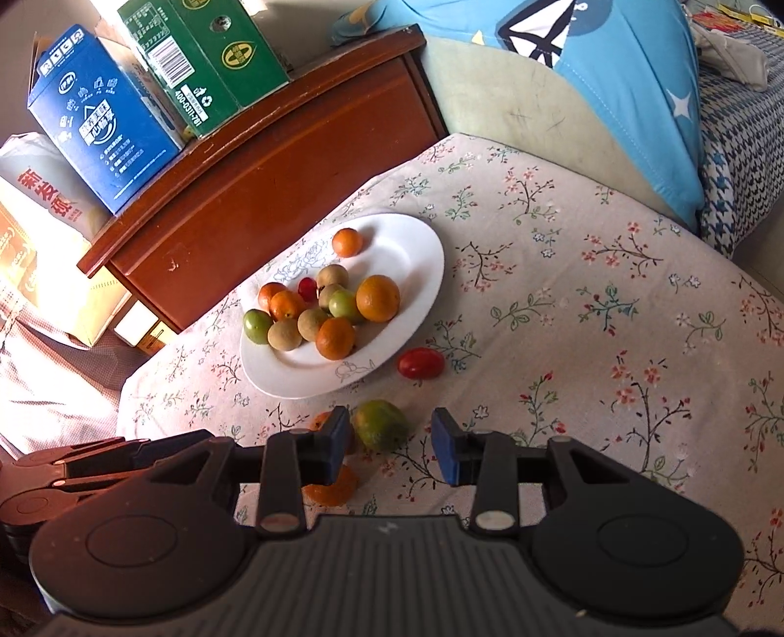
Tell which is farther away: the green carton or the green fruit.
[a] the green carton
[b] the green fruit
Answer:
a
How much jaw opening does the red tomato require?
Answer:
21 mm
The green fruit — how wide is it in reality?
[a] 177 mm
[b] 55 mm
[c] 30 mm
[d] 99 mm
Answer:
c
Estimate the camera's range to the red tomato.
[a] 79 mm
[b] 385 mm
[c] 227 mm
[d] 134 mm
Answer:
c
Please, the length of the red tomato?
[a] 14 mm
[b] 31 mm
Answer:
b
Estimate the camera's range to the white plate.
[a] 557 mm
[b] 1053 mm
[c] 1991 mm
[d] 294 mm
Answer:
d
